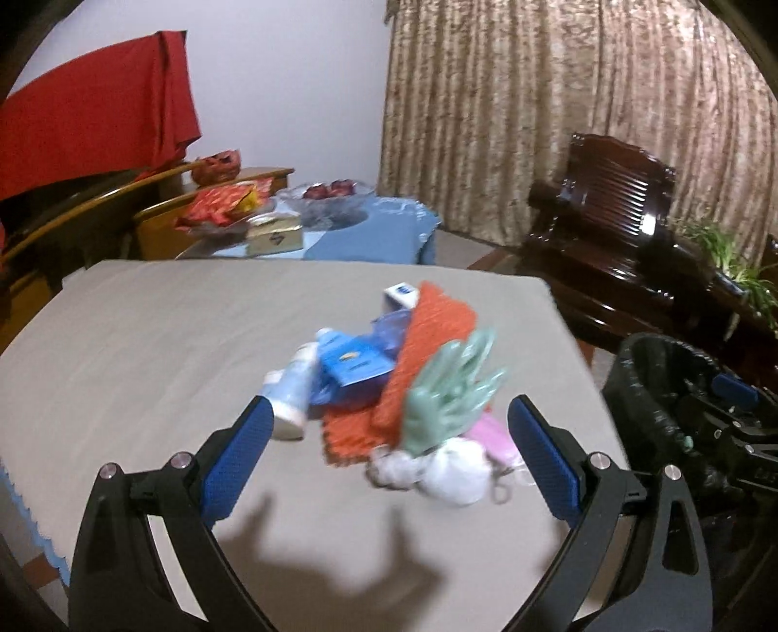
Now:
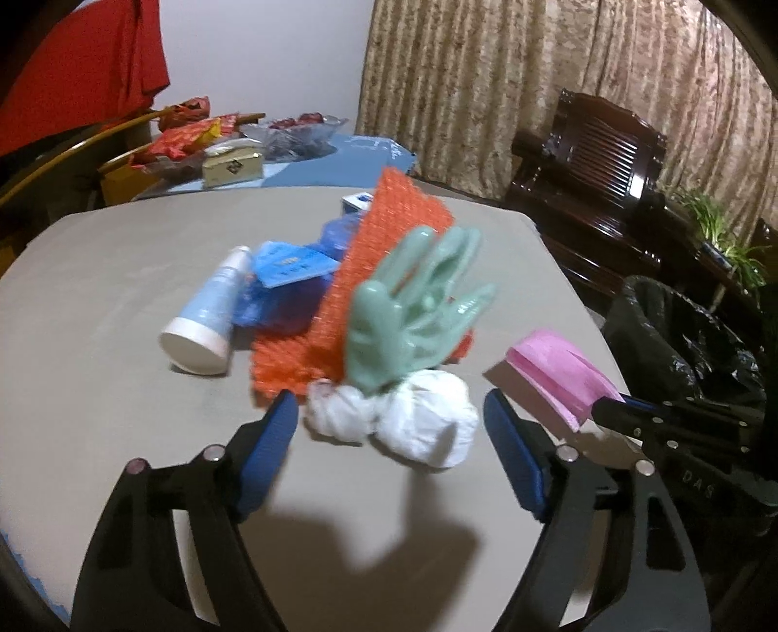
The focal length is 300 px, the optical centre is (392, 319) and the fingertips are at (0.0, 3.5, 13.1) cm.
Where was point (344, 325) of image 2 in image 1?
[399, 410]
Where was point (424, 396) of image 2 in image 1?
[454, 457]
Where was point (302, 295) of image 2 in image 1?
[364, 384]
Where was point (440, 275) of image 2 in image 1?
[466, 370]
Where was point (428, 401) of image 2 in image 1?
[456, 460]
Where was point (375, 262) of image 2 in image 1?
[419, 365]
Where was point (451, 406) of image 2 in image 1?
[472, 463]
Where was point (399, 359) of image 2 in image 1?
[437, 432]
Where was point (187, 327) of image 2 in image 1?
[277, 408]
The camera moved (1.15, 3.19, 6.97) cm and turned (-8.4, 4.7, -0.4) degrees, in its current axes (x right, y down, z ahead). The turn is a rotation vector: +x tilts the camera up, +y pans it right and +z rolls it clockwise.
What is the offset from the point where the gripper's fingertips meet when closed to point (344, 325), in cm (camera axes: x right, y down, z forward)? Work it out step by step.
Match in image 1: (399, 410)
Lens distortion: too large to triangulate
Depth by eye ≈ 15.2 cm
Right of the camera = (x - centre x) · depth / focal length = (344 - 392) · 15.2 / 300 = -2.4 cm
Down from the camera = (y - centre y) · depth / focal length = (325 - 319) · 15.2 / 300 = 0.3 cm
Offset = (right, down, depth) - fingertips = (-2.4, 0.3, 15.2) - (0.0, 3.5, 13.1) = (-2.4, -3.2, 2.1) cm
If I closed now, would that point be between the fingertips? no
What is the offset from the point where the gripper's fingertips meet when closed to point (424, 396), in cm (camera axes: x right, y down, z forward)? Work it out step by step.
Match in image 1: (454, 457)
Lens distortion: too large to triangulate
Depth by eye ≈ 14.5 cm
Right of the camera = (x - centre x) · depth / focal length = (424 - 392) · 14.5 / 300 = 1.5 cm
Down from the camera = (y - centre y) · depth / focal length = (396 - 319) · 14.5 / 300 = 3.7 cm
Offset = (right, down, depth) - fingertips = (1.5, 3.7, 14.5) - (0.0, 3.5, 13.1) = (1.5, 0.2, 1.4) cm
If I closed now, would that point be between the fingertips? maybe
